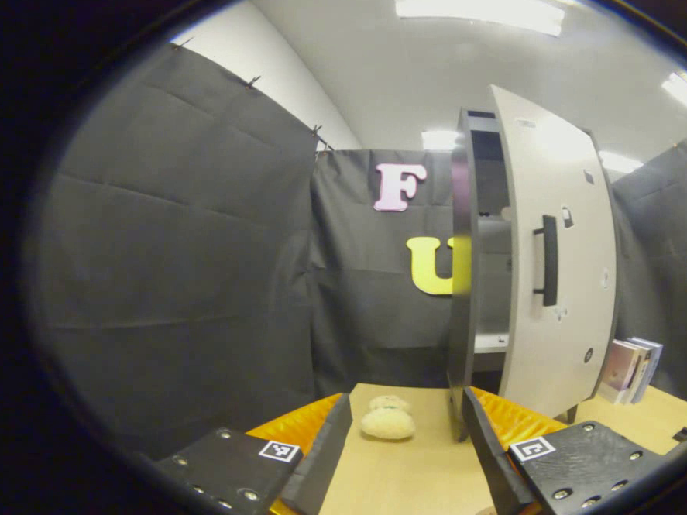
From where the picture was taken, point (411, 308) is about 1.1 metres away.
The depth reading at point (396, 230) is 1.2 metres.
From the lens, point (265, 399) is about 0.8 metres away.
